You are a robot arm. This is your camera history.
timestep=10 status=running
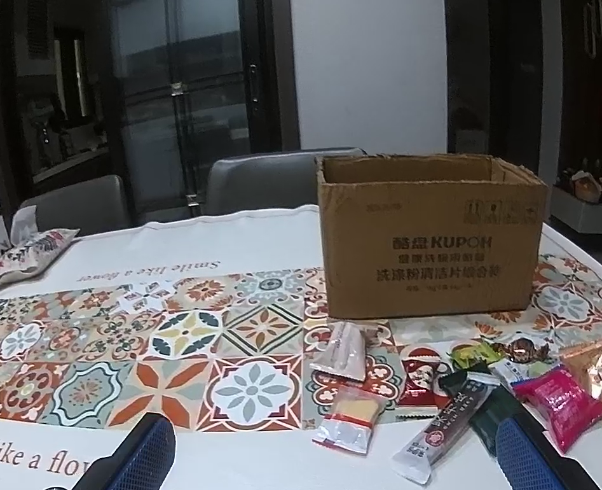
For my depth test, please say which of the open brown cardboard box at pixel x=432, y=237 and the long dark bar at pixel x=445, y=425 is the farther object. The open brown cardboard box
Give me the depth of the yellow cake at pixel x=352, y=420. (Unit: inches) Approx. 10.6 inches
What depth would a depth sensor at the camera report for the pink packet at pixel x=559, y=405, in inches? Approx. 8.9 inches
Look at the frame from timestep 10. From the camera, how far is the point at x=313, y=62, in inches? Approx. 54.4 inches
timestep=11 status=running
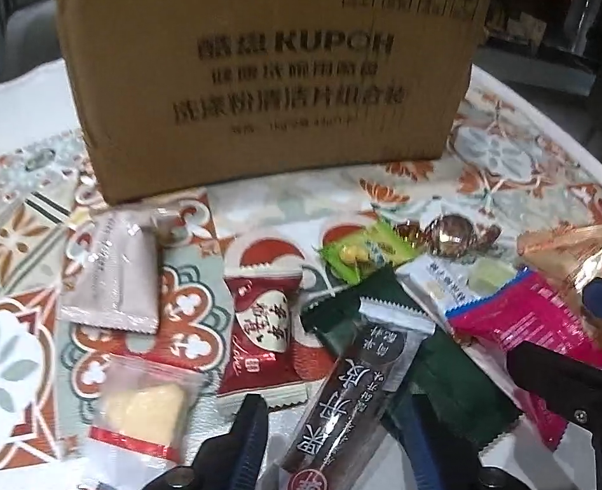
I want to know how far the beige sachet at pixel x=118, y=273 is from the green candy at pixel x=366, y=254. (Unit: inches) Approx. 4.5 inches
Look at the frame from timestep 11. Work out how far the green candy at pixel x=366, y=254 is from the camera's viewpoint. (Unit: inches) Approx. 7.1 inches
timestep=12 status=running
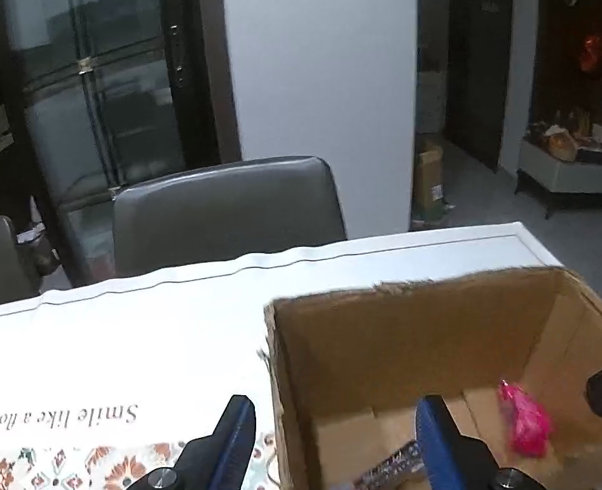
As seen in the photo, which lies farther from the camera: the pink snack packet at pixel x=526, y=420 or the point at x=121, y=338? The point at x=121, y=338
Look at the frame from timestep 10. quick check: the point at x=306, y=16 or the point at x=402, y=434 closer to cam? The point at x=402, y=434
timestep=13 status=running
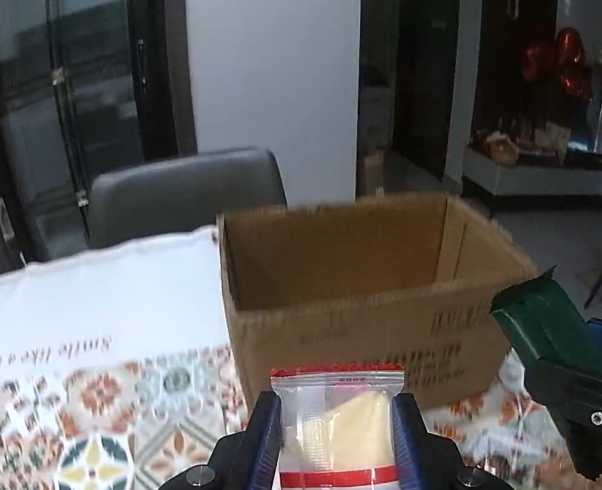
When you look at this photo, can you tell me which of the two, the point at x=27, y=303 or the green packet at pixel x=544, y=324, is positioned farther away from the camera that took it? The point at x=27, y=303
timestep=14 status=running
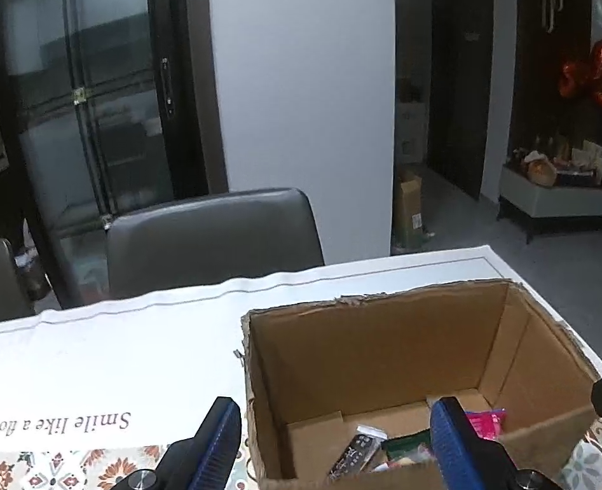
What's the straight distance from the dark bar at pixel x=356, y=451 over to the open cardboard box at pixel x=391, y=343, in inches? Approx. 4.0 inches
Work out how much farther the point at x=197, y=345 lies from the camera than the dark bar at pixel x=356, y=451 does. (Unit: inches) Approx. 7.3 inches
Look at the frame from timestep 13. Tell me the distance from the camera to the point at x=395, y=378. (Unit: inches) Approx. 4.8 inches
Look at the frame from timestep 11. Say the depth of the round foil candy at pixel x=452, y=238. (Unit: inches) Approx. 7.5 inches
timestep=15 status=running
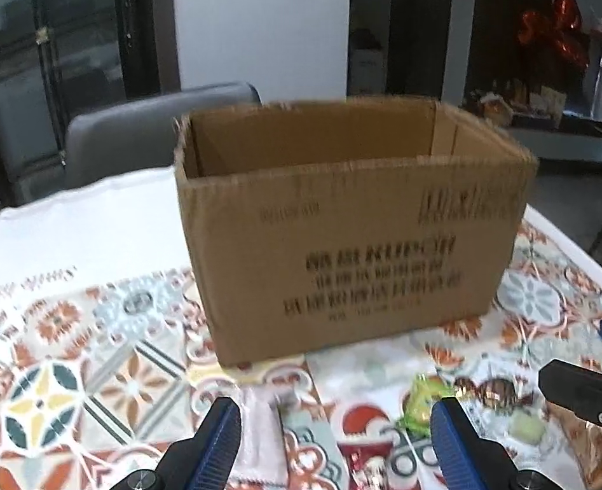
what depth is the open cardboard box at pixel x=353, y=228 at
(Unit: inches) Approx. 8.8 inches
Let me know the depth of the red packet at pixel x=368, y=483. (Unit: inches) Approx. 7.2 inches
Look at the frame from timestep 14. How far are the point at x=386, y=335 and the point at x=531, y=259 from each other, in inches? Approx. 79.4 inches
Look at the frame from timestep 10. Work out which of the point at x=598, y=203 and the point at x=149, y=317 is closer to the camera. The point at x=149, y=317
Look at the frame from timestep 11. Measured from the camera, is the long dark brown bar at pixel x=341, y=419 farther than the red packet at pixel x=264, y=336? No
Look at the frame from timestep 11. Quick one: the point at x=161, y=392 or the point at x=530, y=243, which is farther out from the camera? The point at x=530, y=243
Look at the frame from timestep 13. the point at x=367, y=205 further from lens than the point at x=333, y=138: No
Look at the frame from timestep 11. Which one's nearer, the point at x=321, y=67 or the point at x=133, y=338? The point at x=133, y=338
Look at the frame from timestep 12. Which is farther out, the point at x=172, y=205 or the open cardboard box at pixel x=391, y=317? The point at x=172, y=205
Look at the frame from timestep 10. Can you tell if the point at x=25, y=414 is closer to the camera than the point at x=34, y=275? Yes
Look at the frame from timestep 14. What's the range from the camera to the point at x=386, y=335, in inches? Approx. 12.2 inches
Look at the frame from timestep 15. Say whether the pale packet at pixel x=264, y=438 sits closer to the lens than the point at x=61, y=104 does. Yes
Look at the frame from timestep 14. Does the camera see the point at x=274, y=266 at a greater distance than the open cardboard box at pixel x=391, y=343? Yes
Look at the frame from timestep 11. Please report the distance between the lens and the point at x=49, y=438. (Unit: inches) Approx. 4.9 inches
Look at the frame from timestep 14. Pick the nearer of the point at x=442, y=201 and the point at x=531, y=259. The point at x=531, y=259
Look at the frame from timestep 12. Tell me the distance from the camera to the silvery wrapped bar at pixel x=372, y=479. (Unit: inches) Approx. 9.9 inches
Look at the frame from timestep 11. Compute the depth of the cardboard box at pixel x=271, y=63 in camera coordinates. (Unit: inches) Approx. 7.3 inches
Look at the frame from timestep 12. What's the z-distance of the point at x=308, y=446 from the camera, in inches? Approx. 11.6 inches
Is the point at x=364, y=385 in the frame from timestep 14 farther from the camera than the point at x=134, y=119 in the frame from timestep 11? Yes
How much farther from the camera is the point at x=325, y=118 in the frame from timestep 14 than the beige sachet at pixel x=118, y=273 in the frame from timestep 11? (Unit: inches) 43.4 inches
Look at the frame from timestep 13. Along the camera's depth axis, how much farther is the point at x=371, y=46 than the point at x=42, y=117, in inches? Approx. 86.6 inches
